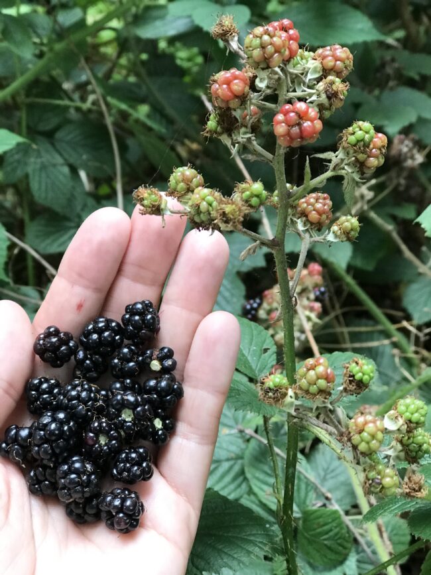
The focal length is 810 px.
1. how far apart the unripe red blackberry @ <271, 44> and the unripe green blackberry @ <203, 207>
roughly 5.5 cm
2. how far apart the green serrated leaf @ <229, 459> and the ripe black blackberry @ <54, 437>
roughly 9.5 cm
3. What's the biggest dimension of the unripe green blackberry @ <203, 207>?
1.3 cm.
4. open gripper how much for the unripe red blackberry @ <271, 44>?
Around 1.8 cm, I'd say.
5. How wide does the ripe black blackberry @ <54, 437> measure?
It's about 1.9 cm across.
